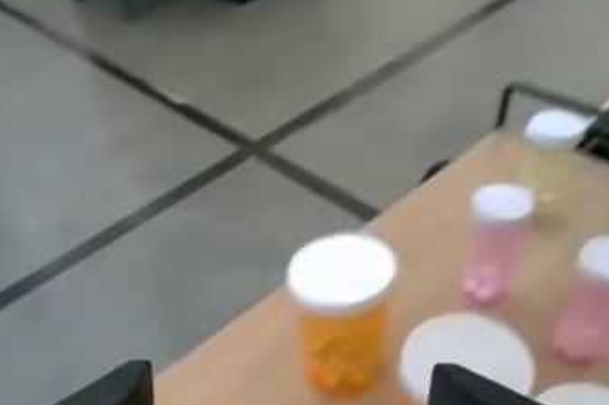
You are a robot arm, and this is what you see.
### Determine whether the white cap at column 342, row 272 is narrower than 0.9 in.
no

